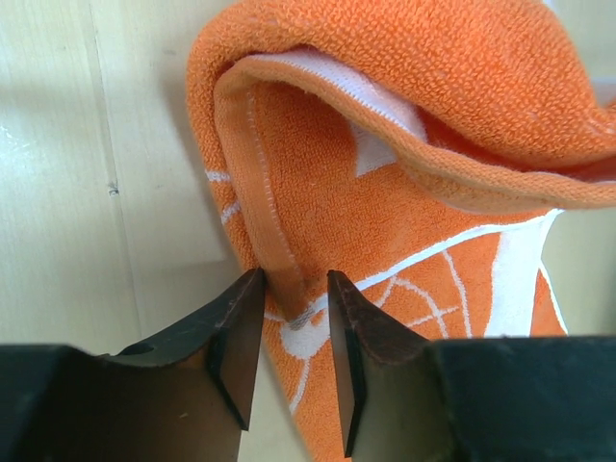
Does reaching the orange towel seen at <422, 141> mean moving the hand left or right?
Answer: Should be right.
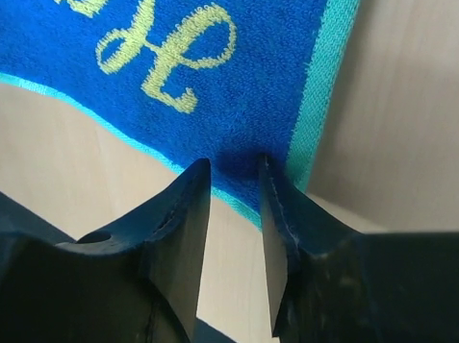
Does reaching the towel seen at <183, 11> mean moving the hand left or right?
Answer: Should be left.
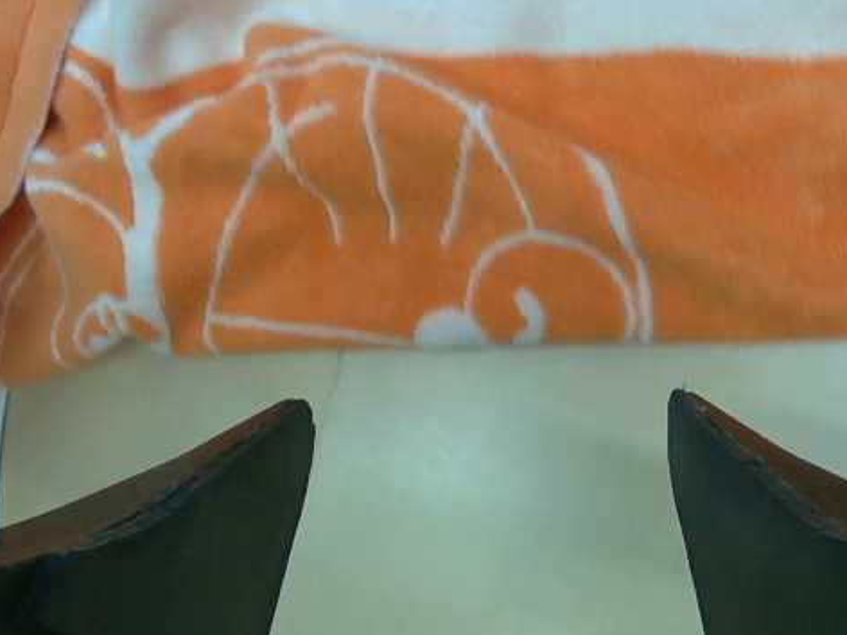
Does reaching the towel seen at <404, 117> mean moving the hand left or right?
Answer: Should be left.
